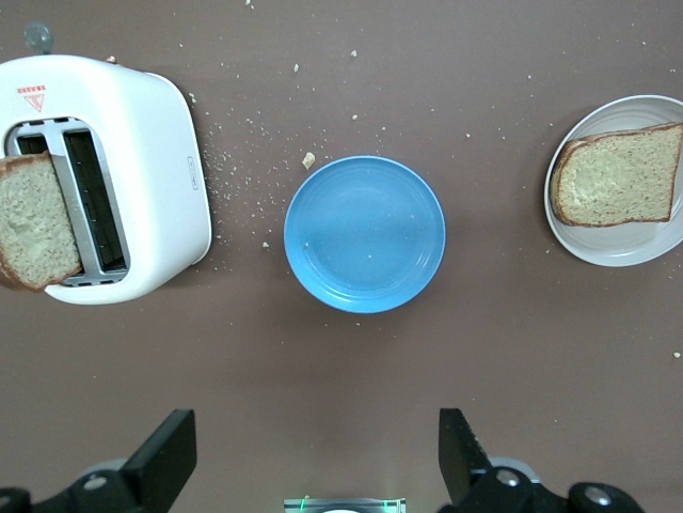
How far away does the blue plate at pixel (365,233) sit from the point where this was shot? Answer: 52.6 cm.
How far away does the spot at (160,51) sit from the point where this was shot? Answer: 47.7 cm.
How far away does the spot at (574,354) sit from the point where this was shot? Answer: 56.7 cm.
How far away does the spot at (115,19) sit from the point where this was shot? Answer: 46.9 cm.
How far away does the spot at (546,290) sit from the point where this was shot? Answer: 54.3 cm.
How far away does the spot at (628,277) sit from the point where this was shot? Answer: 53.4 cm.
